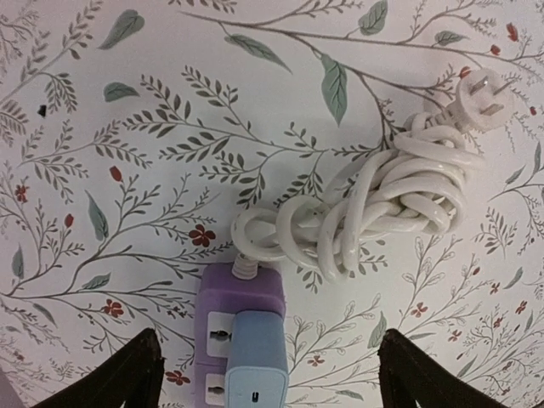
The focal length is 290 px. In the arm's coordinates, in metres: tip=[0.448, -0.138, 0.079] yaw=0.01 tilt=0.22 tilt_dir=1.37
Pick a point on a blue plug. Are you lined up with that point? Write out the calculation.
Blue plug: at (257, 374)
Spot straight below the gripper: (264, 258)
Offset right in the picture: about -0.004 m
Offset up in the picture: about -0.022 m
Picture right, in the arm's axes = (cos(yaw), sin(yaw)) = (cos(0.01), sin(0.01)) = (1.000, 0.010)
Picture up, in the arm's axes = (-sin(yaw), cos(yaw)) = (-0.010, 1.000)
Move = offset right * picture right + offset up * picture up = -0.004 * (1.000, 0.010) + (-0.022) * (-0.010, 1.000) = (-0.004, -0.022) m
Target = tip + move = (0.448, -0.138) + (-0.004, -0.022) = (0.444, -0.160) m
Distance to move = sqrt((-0.004)^2 + (-0.022)^2) = 0.022 m
Lined up (within 0.02 m)? 0.022 >= 0.02, so no
